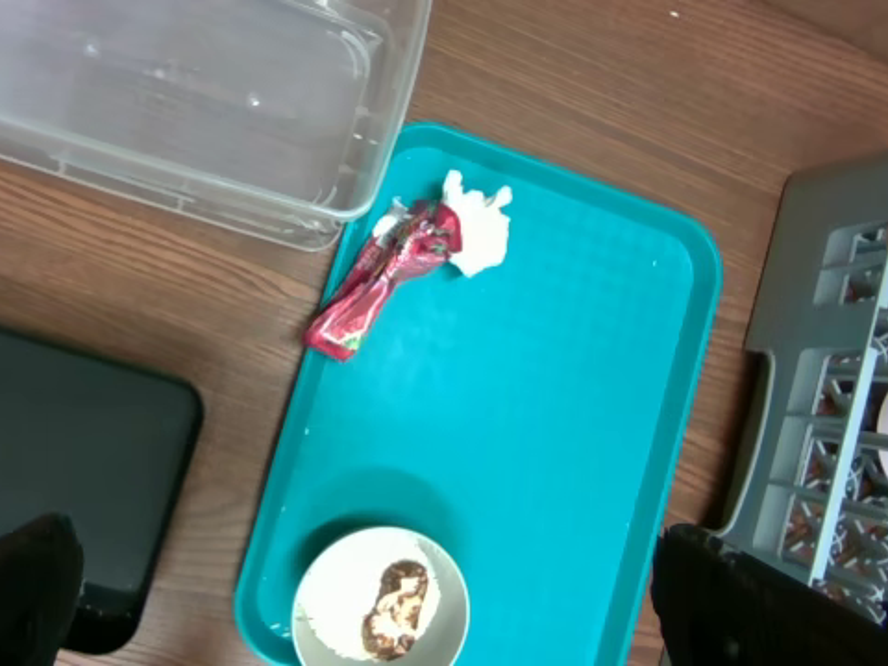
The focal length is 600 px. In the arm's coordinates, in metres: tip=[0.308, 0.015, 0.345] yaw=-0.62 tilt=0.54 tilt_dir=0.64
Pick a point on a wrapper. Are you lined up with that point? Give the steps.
Wrapper: at (378, 282)
Spot straight below the gripper: (281, 405)
Offset right in the picture ≈ 0.064 m
Offset up in the picture ≈ 0.088 m
Picture right, in the arm's axes = (cos(yaw), sin(yaw)) = (cos(-0.62), sin(-0.62)) = (0.814, -0.581)
Picture up, in the arm's axes = (-sin(yaw), cos(yaw)) = (0.581, 0.814)
Move = offset right × picture right + offset up × picture up = 0.064 × (0.814, -0.581) + 0.088 × (0.581, 0.814) = (0.103, 0.034) m
New position = tip + move = (0.308, 0.015) + (0.103, 0.034) = (0.411, 0.049) m
Length of the move = √(0.103² + 0.034²) = 0.108 m
Lined up (within 0.02 m)? 0.108 ≥ 0.02, so no
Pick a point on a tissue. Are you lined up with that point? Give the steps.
Tissue: at (480, 230)
Spot straight below the gripper: (281, 405)
Offset right in the picture ≈ 0.140 m
Offset up in the picture ≈ 0.129 m
Picture right, in the arm's axes = (cos(yaw), sin(yaw)) = (cos(-0.62), sin(-0.62)) = (0.814, -0.581)
Picture up, in the arm's axes = (-sin(yaw), cos(yaw)) = (0.581, 0.814)
Move = offset right × picture right + offset up × picture up = 0.140 × (0.814, -0.581) + 0.129 × (0.581, 0.814) = (0.189, 0.024) m
New position = tip + move = (0.308, 0.015) + (0.189, 0.024) = (0.497, 0.039) m
Length of the move = √(0.189² + 0.024²) = 0.191 m
Lined up (within 0.02 m)? 0.191 ≥ 0.02, so no
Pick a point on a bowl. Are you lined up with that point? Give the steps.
Bowl: at (382, 598)
Spot straight below the gripper: (281, 405)
Offset right in the picture ≈ 0.072 m
Offset up in the picture ≈ -0.135 m
Picture right, in the arm's axes = (cos(yaw), sin(yaw)) = (cos(-0.62), sin(-0.62)) = (0.814, -0.581)
Picture up, in the arm's axes = (-sin(yaw), cos(yaw)) = (0.581, 0.814)
Move = offset right × picture right + offset up × picture up = 0.072 × (0.814, -0.581) + (-0.135) × (0.581, 0.814) = (-0.020, -0.152) m
New position = tip + move = (0.308, 0.015) + (-0.020, -0.152) = (0.288, -0.137) m
Length of the move = √((-0.020)² + (-0.152)²) = 0.153 m
Lined up (within 0.02 m)? 0.153 ≥ 0.02, so no
